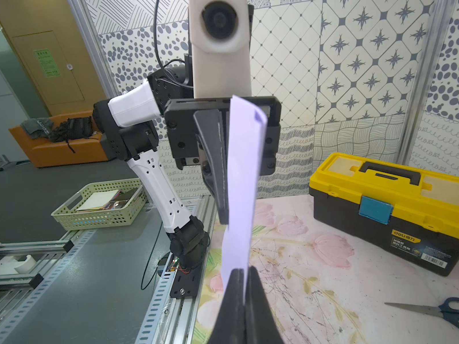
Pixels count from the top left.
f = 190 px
**Question:** how far to the paper at (237, 242) from the fingertips
(in inches)
**Answer:** 0.7 inches

